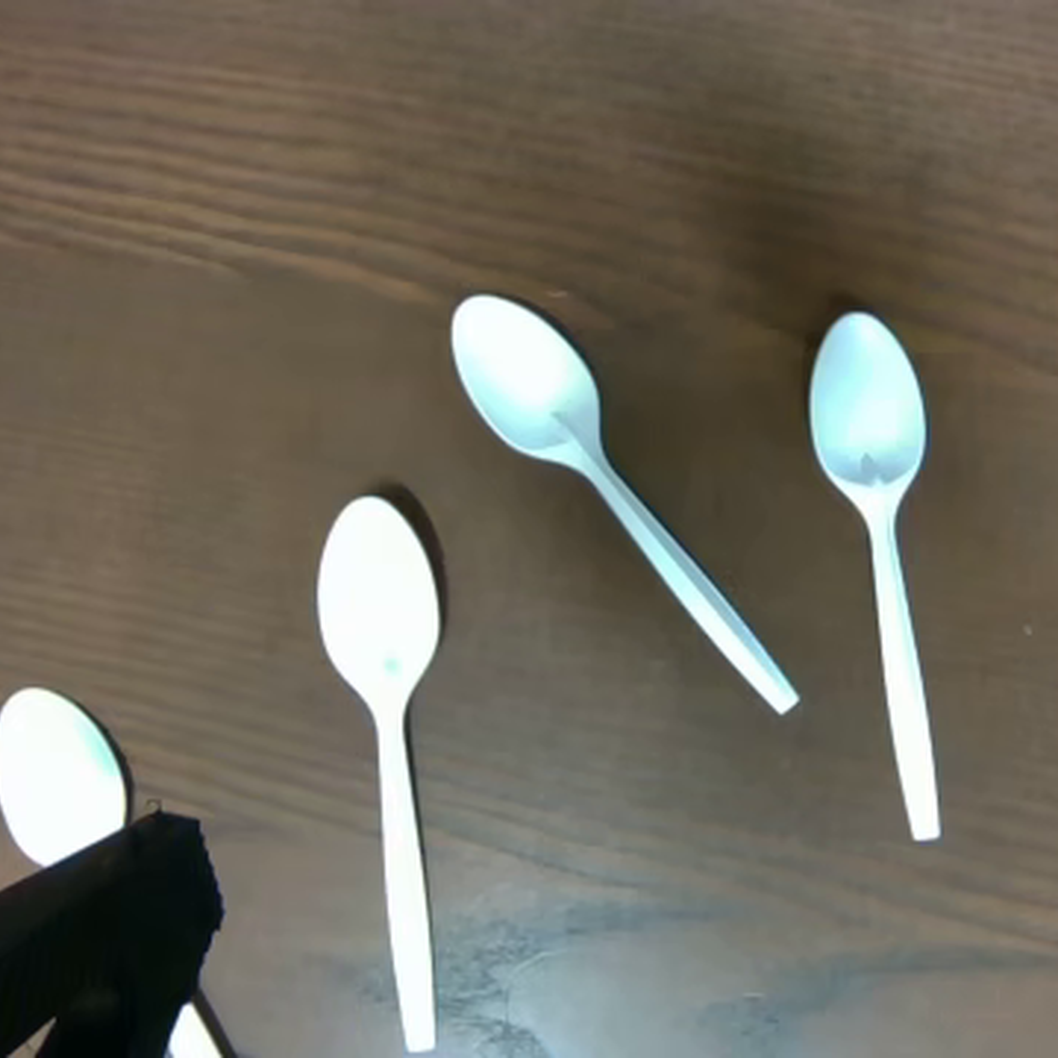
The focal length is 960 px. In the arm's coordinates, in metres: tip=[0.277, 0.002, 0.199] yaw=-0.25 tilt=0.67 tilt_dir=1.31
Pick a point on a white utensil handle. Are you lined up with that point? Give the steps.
White utensil handle: pixel (909, 715)
Going straight down, the gripper lands at: (635, 780)
Gap right in the image ≈ 0.086 m
Gap up in the image ≈ 0.021 m
Image right, in the arm's axes = (cos(yaw), sin(yaw)) = (cos(-0.25), sin(-0.25)) = (0.969, -0.247)
Image up, in the arm's axes = (-sin(yaw), cos(yaw)) = (0.247, 0.969)
Move = gap right × image right + gap up × image up = 0.086 × (0.969, -0.247) + 0.021 × (0.247, 0.969) = (0.089, -0.001) m
Target = tip + move = (0.277, 0.002) + (0.089, -0.001) = (0.366, 0.001) m
Length of the move = √(0.089² + (-0.001)²) = 0.089 m
Lined up (within 0.02 m)? 0.089 ≥ 0.02, so no
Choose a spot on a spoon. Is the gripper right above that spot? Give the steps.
Spoon: pixel (862, 395)
Going straight down, the gripper lands at: (635, 780)
Gap right in the image ≈ 0.073 m
Gap up in the image ≈ 0.124 m
Image right, in the arm's axes = (cos(yaw), sin(yaw)) = (cos(-0.25), sin(-0.25)) = (0.969, -0.247)
Image up, in the arm's axes = (-sin(yaw), cos(yaw)) = (0.247, 0.969)
Move = gap right × image right + gap up × image up = 0.073 × (0.969, -0.247) + 0.124 × (0.247, 0.969) = (0.101, 0.102) m
Target = tip + move = (0.277, 0.002) + (0.101, 0.102) = (0.378, 0.104) m
Length of the move = √(0.101² + 0.102²) = 0.144 m
Lined up (within 0.02 m)? 0.144 ≥ 0.02, so no
